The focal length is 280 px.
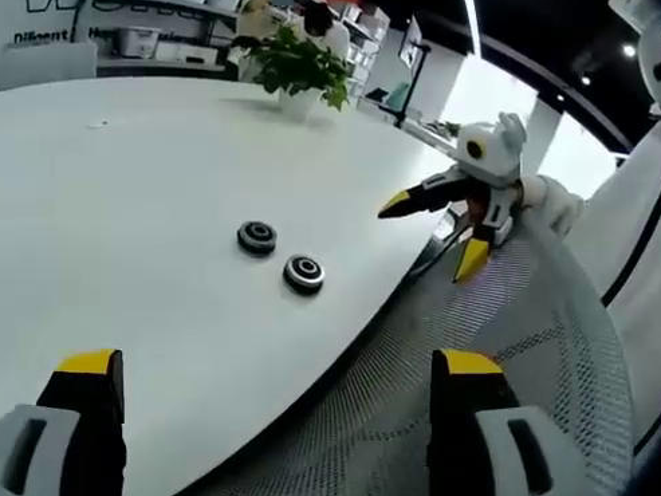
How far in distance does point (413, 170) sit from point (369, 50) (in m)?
4.560

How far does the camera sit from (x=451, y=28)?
3.797 meters

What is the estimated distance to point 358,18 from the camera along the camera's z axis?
11.619ft

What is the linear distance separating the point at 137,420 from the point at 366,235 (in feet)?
1.229

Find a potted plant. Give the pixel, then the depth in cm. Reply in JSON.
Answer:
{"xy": [298, 65], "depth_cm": 77.2}

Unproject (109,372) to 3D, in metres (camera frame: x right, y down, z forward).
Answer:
(-0.077, 0.048, 0.072)

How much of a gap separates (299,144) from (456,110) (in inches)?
217.14

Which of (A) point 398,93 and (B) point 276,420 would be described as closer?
(B) point 276,420

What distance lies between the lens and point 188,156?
41.3 cm

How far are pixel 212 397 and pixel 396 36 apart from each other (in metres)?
6.516

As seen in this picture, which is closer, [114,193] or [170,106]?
[114,193]

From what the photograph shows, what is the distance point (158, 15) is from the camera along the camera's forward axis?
159.3cm

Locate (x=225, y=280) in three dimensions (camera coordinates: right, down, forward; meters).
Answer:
(-0.098, 0.032, 0.253)

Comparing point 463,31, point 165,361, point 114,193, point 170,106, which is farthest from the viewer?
point 463,31

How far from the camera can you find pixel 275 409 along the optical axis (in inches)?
7.05

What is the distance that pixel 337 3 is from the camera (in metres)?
2.784

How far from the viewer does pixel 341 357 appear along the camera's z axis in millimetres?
259

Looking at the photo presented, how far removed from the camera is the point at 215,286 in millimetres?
243
